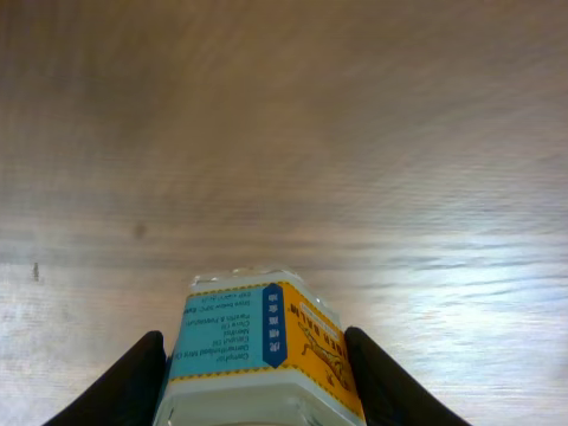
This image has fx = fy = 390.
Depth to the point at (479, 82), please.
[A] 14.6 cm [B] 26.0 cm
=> [A] 14.6 cm
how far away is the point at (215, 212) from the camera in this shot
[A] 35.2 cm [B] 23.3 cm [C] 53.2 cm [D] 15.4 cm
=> [D] 15.4 cm
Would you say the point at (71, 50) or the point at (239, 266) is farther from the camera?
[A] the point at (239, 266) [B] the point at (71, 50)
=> [A] the point at (239, 266)
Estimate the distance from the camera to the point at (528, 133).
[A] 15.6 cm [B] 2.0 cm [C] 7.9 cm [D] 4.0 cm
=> [A] 15.6 cm
